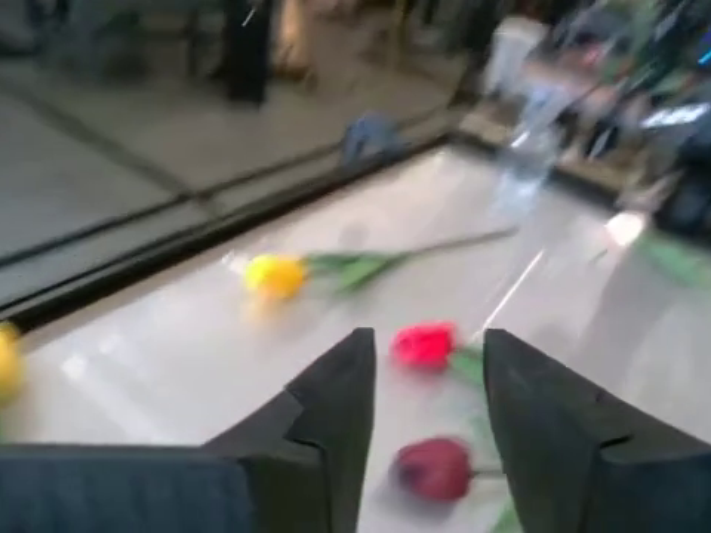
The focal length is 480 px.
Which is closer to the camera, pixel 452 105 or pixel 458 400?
pixel 458 400

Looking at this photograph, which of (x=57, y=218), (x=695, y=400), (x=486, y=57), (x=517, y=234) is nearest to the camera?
(x=695, y=400)

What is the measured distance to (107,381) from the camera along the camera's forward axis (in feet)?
1.011

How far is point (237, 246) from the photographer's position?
451mm

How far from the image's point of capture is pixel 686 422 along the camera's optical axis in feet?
1.112

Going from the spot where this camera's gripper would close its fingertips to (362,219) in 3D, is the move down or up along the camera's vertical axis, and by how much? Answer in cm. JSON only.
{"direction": "up", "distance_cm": 7.1}

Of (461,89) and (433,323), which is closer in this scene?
(433,323)

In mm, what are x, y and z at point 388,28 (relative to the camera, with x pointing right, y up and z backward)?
(418, 2939, -5916)

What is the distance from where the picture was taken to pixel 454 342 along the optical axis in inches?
14.67

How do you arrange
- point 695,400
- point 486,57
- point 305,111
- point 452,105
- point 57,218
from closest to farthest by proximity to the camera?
point 695,400 → point 57,218 → point 305,111 → point 452,105 → point 486,57

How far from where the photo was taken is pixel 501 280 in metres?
0.465

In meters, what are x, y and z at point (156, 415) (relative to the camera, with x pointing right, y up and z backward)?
(-0.118, -0.088, -0.292)

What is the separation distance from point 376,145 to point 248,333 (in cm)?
39.7

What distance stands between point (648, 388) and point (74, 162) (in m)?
2.555

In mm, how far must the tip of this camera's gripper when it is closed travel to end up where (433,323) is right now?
293

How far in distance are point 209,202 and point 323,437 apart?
2.244 metres

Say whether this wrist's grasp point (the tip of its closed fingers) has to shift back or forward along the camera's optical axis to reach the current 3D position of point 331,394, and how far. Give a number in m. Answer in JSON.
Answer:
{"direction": "back", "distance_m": 0.036}

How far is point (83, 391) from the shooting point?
0.300 m

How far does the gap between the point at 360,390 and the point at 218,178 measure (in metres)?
2.445

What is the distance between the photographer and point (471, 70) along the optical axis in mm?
4478

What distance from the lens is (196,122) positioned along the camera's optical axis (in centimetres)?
293.8

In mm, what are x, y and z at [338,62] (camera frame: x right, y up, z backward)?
(-157, 1951, -4626)

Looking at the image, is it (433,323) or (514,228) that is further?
(514,228)

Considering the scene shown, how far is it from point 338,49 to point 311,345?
16.848ft

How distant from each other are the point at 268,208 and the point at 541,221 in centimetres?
33.4

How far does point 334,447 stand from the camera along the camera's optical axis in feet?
0.205

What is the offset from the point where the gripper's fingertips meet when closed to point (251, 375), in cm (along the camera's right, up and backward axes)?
(-8.8, -5.3, -21.8)
